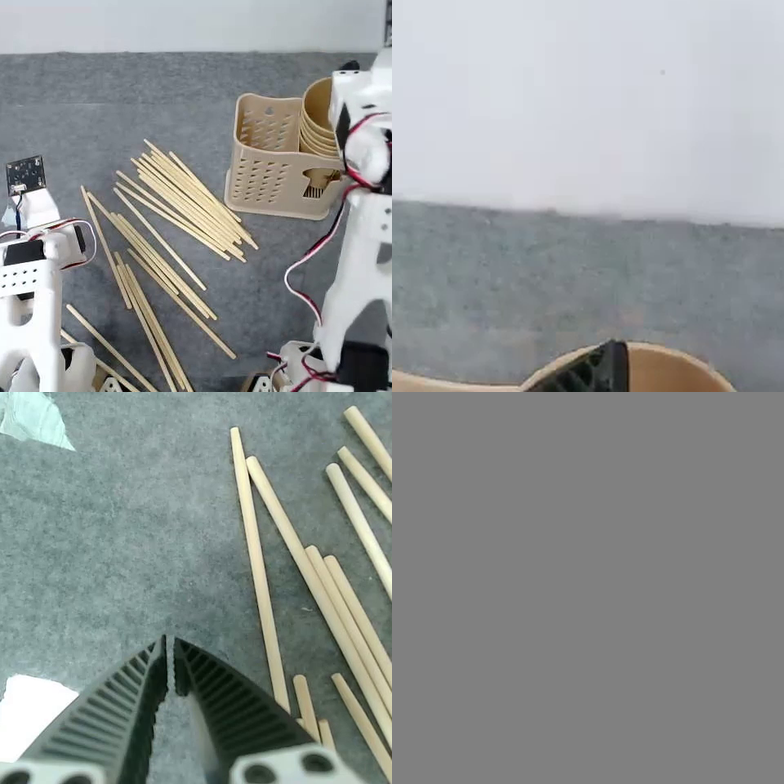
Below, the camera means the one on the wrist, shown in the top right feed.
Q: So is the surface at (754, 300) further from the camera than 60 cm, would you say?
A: No.
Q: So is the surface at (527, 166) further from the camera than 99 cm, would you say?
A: No.
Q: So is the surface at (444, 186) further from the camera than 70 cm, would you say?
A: No.
